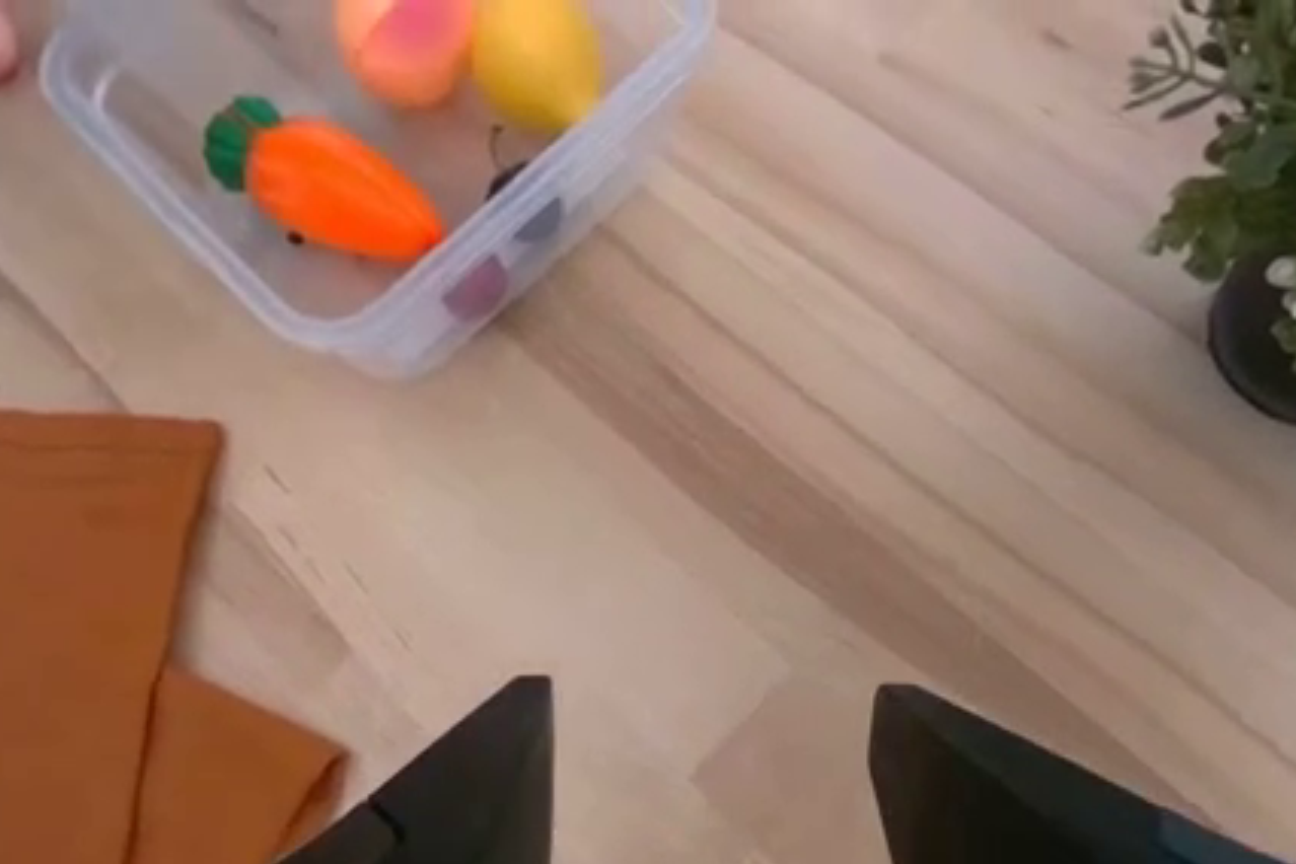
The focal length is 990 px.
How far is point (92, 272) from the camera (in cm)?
37.7
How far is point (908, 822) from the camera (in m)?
0.097
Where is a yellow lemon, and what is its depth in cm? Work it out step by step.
Pixel: (536, 50)
Edge pixels: (473, 66), (600, 66)
Size in pixels = 600 − 473 = 127 px
Real size ≈ 4.5 cm
Distance = focal length × real size ÷ size in pixels = 990 × 4.5 ÷ 127 = 35.1 cm
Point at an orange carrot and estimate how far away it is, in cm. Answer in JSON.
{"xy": [336, 184], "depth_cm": 32.5}
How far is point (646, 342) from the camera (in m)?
0.337
